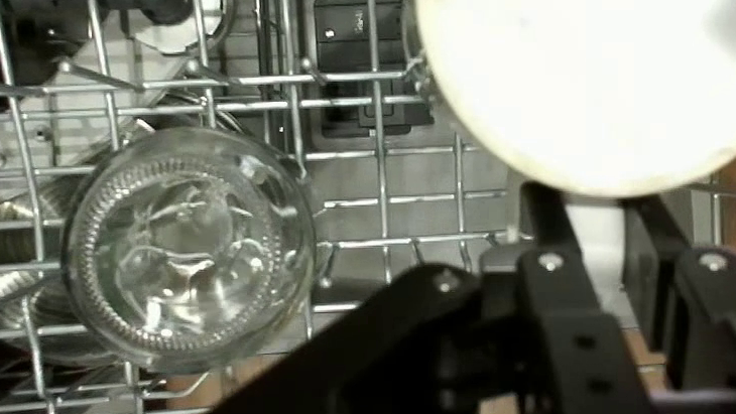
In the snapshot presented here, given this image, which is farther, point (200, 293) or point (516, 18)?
point (200, 293)

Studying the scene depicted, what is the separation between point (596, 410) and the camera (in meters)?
0.084

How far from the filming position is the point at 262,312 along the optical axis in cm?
23.4

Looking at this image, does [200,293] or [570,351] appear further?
[200,293]

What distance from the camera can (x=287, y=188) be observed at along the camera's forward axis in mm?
244

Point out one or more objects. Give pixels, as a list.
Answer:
- clear glass (189,249)

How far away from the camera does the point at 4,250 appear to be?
1.337 ft

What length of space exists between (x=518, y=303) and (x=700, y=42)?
0.193 feet

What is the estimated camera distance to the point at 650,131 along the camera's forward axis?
0.437 ft

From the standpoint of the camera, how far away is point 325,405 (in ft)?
0.312

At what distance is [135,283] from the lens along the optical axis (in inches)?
9.12

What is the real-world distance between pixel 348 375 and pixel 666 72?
80 mm

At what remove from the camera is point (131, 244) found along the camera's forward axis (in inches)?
9.11

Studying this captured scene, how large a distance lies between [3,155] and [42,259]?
0.061m

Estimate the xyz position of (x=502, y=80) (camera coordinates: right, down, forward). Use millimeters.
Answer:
(25, -24, 134)

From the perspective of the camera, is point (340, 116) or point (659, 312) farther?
point (340, 116)

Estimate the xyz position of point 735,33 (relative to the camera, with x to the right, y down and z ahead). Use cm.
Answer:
(6.7, -3.2, 12.7)
